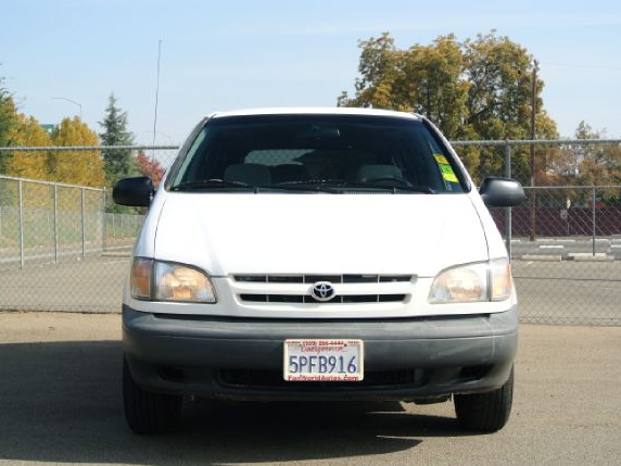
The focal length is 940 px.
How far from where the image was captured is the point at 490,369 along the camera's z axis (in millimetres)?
4356

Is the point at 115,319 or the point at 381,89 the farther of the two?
the point at 381,89

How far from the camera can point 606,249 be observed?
23073 mm

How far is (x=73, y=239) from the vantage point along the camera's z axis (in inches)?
853

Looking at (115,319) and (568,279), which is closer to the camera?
(115,319)

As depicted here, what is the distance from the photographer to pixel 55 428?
5168mm

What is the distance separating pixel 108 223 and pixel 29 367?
59.7 ft

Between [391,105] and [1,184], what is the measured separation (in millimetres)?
26714

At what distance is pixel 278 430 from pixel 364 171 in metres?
1.55

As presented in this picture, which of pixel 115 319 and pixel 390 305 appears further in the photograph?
pixel 115 319

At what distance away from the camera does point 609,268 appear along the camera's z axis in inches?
796

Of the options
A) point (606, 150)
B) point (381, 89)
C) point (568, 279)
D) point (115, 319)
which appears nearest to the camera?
point (115, 319)

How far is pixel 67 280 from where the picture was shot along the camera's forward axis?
53.2ft

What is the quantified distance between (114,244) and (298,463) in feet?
68.1

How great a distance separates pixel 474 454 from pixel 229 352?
1.36 meters

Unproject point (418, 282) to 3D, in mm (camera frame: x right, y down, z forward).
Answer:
(495, 229, 4306)

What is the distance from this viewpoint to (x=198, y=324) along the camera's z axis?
426cm

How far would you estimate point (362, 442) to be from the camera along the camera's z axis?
4841 millimetres

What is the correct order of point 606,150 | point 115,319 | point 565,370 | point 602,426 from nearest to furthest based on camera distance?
point 602,426 → point 565,370 → point 115,319 → point 606,150

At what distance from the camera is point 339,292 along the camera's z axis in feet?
13.9

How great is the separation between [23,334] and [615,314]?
6.96m

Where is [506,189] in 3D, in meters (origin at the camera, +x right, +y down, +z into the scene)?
(1.17, -0.26, 5.62)

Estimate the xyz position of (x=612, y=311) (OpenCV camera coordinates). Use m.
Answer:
(3.86, 1.00, 11.96)
